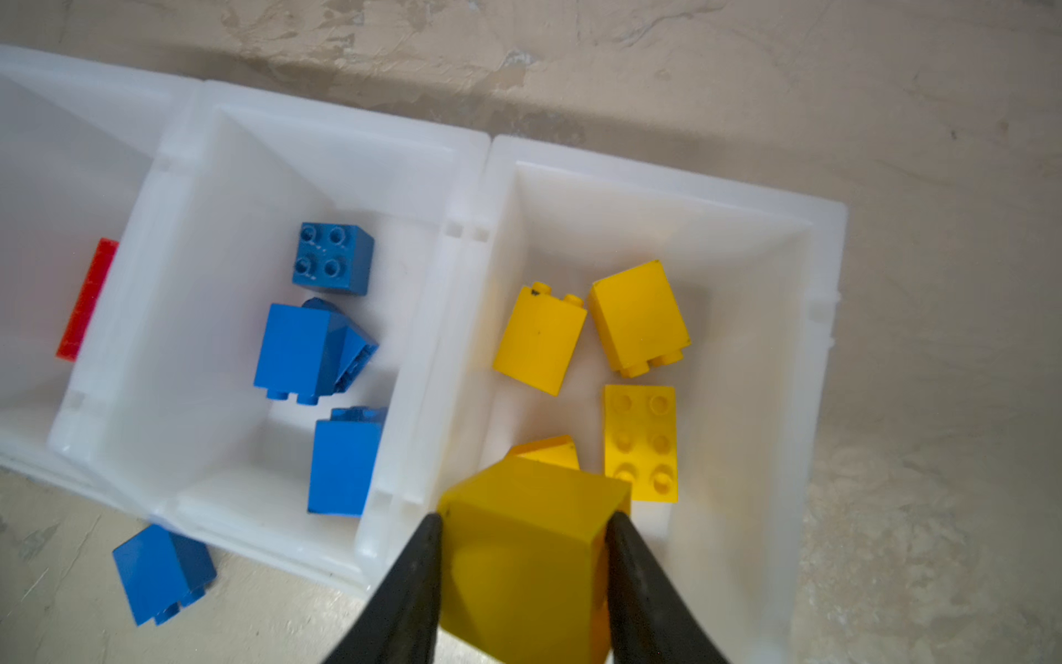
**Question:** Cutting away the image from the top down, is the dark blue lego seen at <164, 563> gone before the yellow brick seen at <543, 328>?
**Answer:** No.

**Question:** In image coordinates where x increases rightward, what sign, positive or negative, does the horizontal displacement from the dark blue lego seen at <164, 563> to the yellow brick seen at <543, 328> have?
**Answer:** Positive.

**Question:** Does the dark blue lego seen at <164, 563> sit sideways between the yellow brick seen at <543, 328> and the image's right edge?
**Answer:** No.

